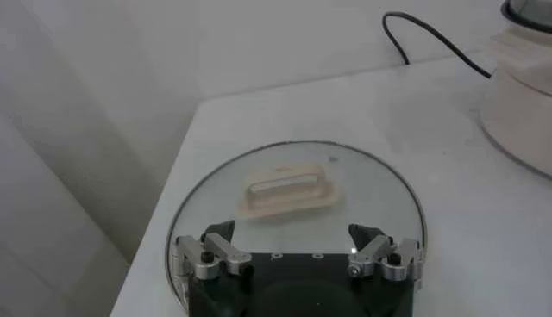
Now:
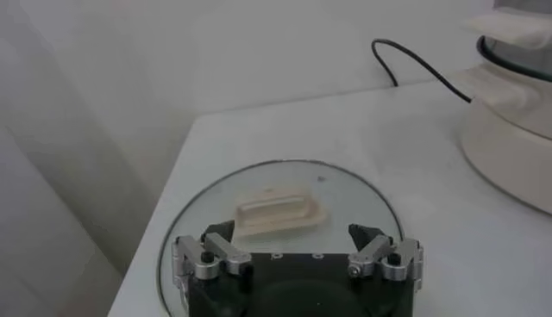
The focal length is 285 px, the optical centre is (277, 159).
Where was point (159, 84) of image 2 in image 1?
[162, 68]
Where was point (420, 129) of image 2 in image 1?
[435, 107]
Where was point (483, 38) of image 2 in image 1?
[508, 2]
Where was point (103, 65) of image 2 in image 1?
[102, 48]
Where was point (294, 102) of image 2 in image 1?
[301, 83]
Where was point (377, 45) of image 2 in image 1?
[388, 19]
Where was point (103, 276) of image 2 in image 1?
[111, 265]
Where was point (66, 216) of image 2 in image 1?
[72, 205]
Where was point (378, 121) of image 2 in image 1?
[390, 100]
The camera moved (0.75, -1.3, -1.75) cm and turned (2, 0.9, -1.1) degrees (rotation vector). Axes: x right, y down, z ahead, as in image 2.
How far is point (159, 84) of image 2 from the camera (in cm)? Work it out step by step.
In image 1: (162, 68)
Lens distortion: small
With the camera's turn undone = (162, 68) rotated by (-2, -0.9, 1.1) degrees = (160, 76)
Disparity in y = 76 - 84 = -8 px, too small to triangulate
Estimated depth: about 59.6 cm
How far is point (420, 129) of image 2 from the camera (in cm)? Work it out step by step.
In image 1: (435, 107)
Lens distortion: small
With the camera's turn undone = (435, 107) rotated by (-2, -0.9, 1.1) degrees = (429, 121)
Disparity in x = 429 - 420 = 9 px, too small to triangulate
Estimated depth: about 47.6 cm
